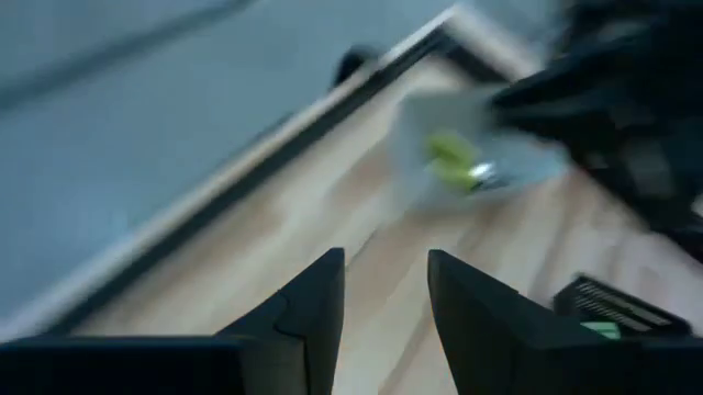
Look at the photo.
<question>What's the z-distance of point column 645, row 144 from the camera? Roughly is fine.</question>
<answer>21 cm</answer>
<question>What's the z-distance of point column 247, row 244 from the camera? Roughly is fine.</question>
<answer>35 cm</answer>
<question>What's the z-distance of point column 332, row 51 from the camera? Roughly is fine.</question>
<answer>172 cm</answer>
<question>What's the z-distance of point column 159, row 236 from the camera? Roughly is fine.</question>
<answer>32 cm</answer>
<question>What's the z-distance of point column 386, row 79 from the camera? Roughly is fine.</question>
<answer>50 cm</answer>
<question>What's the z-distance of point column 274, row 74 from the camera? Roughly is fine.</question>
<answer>155 cm</answer>
